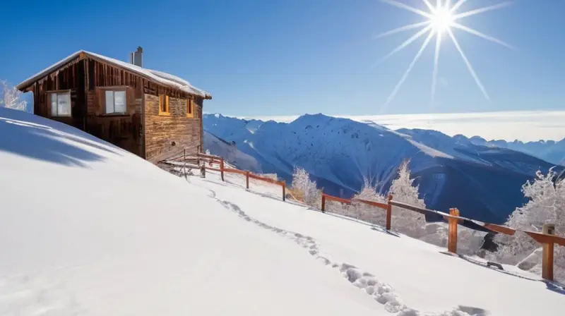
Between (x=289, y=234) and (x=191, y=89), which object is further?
(x=191, y=89)

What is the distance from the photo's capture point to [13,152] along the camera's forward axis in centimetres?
634

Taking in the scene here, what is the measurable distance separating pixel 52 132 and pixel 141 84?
5.53 m

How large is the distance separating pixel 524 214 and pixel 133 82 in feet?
81.4

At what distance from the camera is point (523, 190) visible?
2088 centimetres

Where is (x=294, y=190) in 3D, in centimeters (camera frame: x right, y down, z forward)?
(133, 374, 3419)

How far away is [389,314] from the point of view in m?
3.28

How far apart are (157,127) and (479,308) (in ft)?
52.8

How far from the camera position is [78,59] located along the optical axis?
15.2 meters

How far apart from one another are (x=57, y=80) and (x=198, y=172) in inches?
342

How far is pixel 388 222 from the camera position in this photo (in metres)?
9.50

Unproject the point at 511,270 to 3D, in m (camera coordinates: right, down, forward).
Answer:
(4.43, 2.18, 5.79)

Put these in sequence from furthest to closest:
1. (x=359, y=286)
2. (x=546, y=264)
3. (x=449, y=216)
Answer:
(x=449, y=216), (x=546, y=264), (x=359, y=286)

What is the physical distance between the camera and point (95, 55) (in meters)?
14.8

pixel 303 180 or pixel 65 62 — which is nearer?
pixel 65 62

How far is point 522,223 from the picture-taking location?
19.0 m

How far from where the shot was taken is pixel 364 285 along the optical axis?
3.98m

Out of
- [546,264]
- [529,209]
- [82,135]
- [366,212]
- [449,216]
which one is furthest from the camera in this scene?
[366,212]

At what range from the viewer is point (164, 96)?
17.0 metres

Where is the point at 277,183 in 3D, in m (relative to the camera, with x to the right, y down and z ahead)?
(-0.24, 1.11, 13.30)

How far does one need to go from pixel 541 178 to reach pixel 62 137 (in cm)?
2821

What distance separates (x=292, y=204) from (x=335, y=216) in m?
2.29

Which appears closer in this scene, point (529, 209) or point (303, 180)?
point (529, 209)
